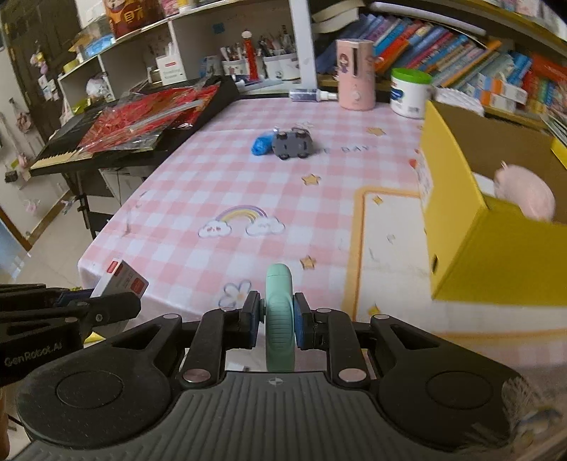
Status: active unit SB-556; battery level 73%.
### distance camera the keyboard at column 58, row 146
[mm]
768

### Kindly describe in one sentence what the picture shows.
The picture shows a black gripper holding a slender object in front of a table with a checked, decorated cloth, with a musical keyboard to the left, a box to the right, and books and shelves in the background.

### How far are the keyboard at column 58, row 146 and the point at column 279, row 319 from each other, in mm?
1161

### What is the direct line distance between the spot at pixel column 317, row 356 and the spot at pixel column 394, row 242, in mm?
156

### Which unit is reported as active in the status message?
Unit SB-556.

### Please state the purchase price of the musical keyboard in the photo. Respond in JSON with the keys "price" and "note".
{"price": null, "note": "The purchase price cannot be determined from the photo."}

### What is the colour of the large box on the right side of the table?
Yellow.

